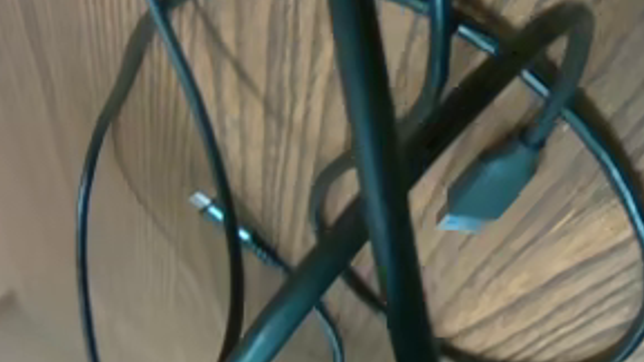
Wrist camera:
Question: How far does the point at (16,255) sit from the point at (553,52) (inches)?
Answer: 26.3 in

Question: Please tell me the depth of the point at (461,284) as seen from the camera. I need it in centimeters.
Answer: 23.0 cm

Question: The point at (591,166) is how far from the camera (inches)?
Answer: 6.3 in

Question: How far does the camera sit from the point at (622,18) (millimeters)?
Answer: 133 mm

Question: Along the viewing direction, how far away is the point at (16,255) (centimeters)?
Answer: 72.0 cm

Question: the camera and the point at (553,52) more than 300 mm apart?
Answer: no

